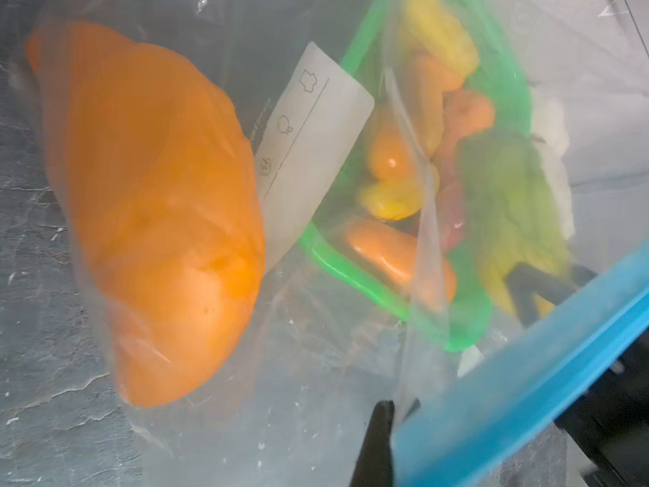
For this photo, is point (388, 461) or point (26, 303) closer to the camera? Answer: Point (388, 461).
what is distance of point (10, 191) to the camera
No need to be exact. Write numbers in words. Answer: Two hundred sixty millimetres.
Report the depth value at point (172, 464). No need to be exact. Write numbers in words. Answer: Two hundred ninety-nine millimetres.
What's the camera depth reading for point (388, 436)? No need to be exact. Write numbers in words. Answer: Eighty millimetres.
Could you work out the distance between point (26, 303) and point (100, 460)? No need to be exact. Write numbers in words. Answer: One hundred four millimetres.
